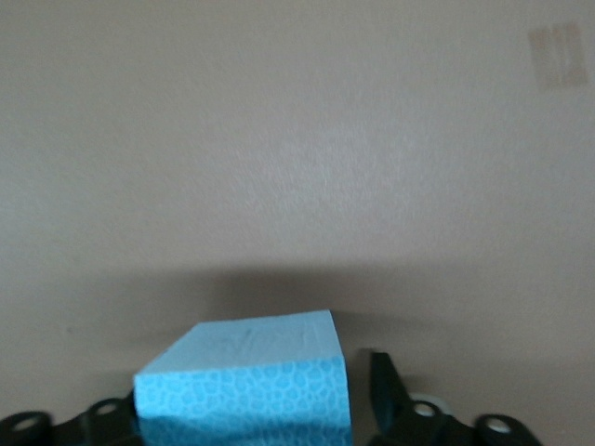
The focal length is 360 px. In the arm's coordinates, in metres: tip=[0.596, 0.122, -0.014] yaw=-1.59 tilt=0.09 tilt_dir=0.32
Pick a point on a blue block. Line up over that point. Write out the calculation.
Blue block: at (247, 386)
Spot straight below the gripper: (277, 363)
Gap right in the picture ≈ -0.001 m
Gap up in the picture ≈ 0.018 m, after correcting for the viewing angle (in raw pixels, the point is below the landing spot)
Picture right, in the arm's axes = (cos(yaw), sin(yaw)) = (cos(-1.59), sin(-1.59)) = (-0.019, -1.000)
Picture up, in the arm's axes = (-sin(yaw), cos(yaw)) = (1.000, -0.019)
Move = gap right × picture right + gap up × picture up = -0.001 × (-0.019, -1.000) + 0.018 × (1.000, -0.019) = (0.018, 0.001) m
Target = tip + move = (0.596, 0.122) + (0.018, 0.001) = (0.614, 0.123) m
Length of the move = √(0.018² + 0.001²) = 0.018 m
Lined up before moving (within 0.02 m)? 0.018 < 0.02, so yes
